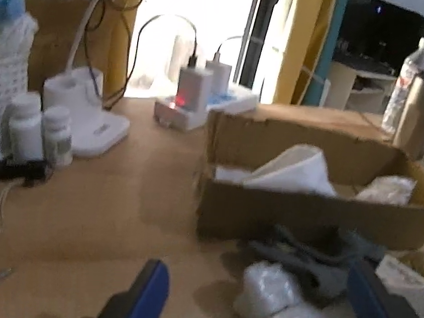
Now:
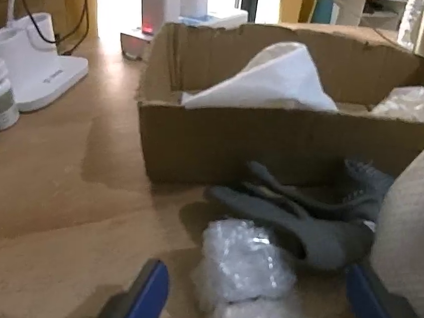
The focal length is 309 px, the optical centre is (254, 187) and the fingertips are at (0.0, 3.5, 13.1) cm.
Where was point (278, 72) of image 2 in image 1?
[303, 171]
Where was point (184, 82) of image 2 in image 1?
[216, 156]
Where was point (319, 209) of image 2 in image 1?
[322, 259]
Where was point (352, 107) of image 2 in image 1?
[343, 189]
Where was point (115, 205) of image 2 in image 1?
[170, 246]
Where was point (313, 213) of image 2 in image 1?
[319, 261]
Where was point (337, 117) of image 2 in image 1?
[338, 201]
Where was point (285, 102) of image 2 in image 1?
[306, 190]
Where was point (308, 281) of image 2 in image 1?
[320, 305]
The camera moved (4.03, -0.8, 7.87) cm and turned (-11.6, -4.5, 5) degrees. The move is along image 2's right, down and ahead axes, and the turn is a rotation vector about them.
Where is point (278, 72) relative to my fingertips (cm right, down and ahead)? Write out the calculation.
Same point in image 1: (303, 171)
Lens distortion: small
Without the rotation = (303, 171) rotated by (11.6, 4.5, -5) degrees = (326, 100)
Disparity in x = 326 - 278 = 48 px
Pixels from centre = 326 - 254 = 72 px
Depth = (focal length * move right - pixels from centre * move ahead) / disparity = (309 * 4.03 - 72 * 7.87) / 48 = (1245.27 - 566.64) / 48 = 678.63 / 48 = 14.1 cm
Right of the camera ~ 1.1 cm
Down from the camera ~ -5.6 cm
From the fingertips = (right, down, depth) - fingertips = (1.1, -5.6, 14.1) - (0.0, 3.5, 13.1) = (1.1, -9.1, 1.0) cm
Between the fingers? no
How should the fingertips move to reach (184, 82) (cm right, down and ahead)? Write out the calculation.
Same point in image 1: (216, 156)
Lens distortion: too large to triangulate
Depth by eye ~ 25.8 cm
Right of the camera ~ -6.2 cm
Down from the camera ~ -9.4 cm
From the fingertips = (right, down, depth) - fingertips = (-6.2, -9.4, 25.8) - (0.0, 3.5, 13.1) = (-6.2, -12.9, 12.7) cm
Between the fingers? no
